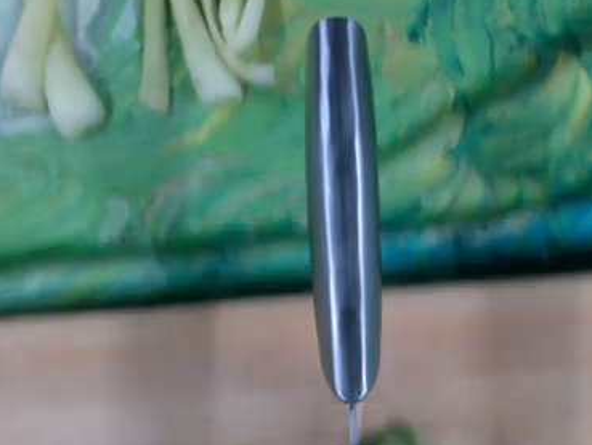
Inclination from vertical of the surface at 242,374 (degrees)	88 deg
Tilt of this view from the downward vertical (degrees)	8 deg
